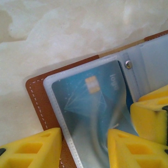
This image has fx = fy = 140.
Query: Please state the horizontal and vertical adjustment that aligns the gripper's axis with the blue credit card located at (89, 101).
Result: Right by 0.3cm, up by 2.1cm.
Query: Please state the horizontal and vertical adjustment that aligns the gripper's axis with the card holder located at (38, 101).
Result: Left by 3.2cm, up by 1.9cm.
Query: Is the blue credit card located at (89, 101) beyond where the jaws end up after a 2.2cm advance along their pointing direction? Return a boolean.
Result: False
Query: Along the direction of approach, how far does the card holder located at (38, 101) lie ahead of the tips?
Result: 1.3cm.
